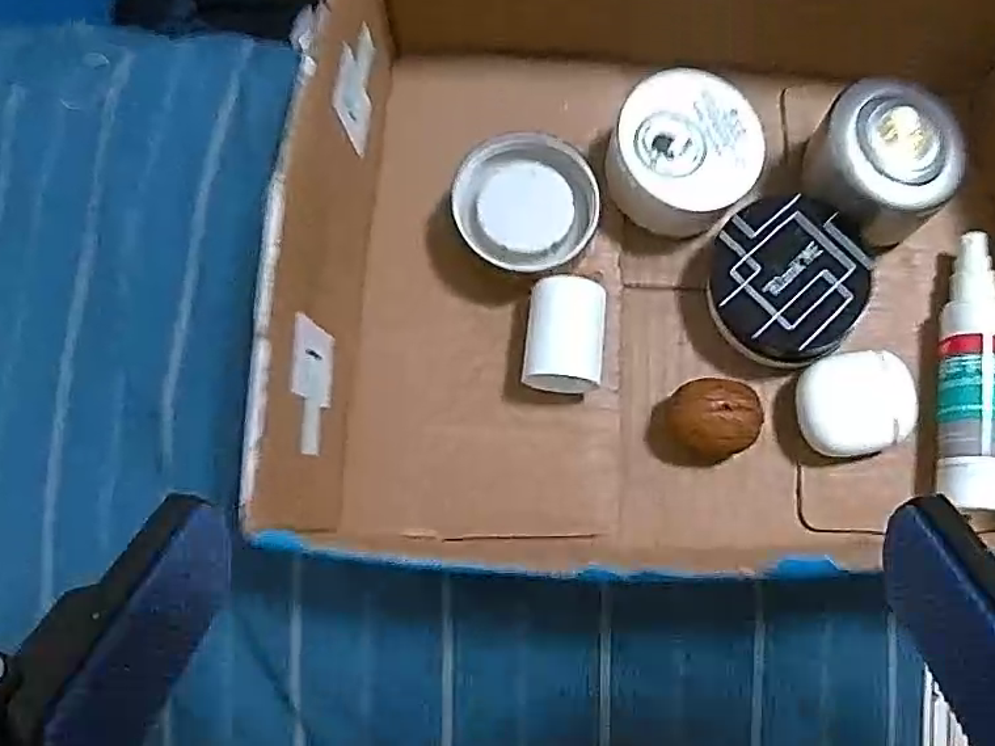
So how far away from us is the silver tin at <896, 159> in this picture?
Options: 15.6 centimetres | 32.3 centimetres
32.3 centimetres
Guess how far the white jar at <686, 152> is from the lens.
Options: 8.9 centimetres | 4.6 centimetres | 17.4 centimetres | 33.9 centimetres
33.9 centimetres
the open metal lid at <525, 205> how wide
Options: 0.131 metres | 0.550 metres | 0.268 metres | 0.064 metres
0.064 metres
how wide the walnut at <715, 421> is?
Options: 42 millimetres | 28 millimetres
42 millimetres
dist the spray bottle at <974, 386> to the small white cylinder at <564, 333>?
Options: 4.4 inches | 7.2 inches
7.2 inches
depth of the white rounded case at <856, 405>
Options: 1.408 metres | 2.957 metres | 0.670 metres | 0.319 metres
0.319 metres
